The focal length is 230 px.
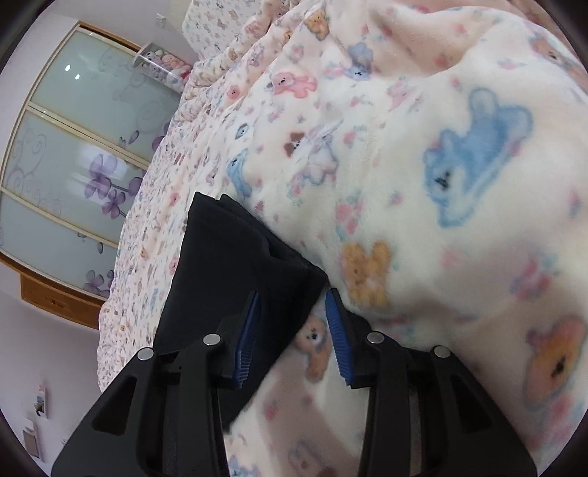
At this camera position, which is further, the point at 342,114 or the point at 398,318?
the point at 342,114

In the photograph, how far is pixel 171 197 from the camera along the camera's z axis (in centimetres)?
39.5

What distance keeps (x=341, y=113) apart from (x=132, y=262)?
32.26 inches

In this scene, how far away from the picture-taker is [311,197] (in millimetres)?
113

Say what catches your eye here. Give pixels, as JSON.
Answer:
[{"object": "pants", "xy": [235, 272]}]

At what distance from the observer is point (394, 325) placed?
0.253 feet

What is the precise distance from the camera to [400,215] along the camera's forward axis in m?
0.07

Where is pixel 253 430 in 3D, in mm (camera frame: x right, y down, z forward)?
(-27, 132, 111)

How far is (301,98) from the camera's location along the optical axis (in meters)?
0.16

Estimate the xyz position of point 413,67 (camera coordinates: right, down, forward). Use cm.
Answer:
(6.9, -9.8, 8.8)

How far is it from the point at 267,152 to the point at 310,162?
0.06 m

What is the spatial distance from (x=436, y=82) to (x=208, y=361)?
0.458ft

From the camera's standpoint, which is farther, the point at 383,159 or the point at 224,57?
the point at 224,57

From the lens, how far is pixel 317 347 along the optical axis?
0.11m

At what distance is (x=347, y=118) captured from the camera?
106 millimetres

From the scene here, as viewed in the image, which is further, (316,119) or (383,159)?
(316,119)

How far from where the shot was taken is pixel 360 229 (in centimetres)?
8.3

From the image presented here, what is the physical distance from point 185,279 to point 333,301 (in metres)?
0.14
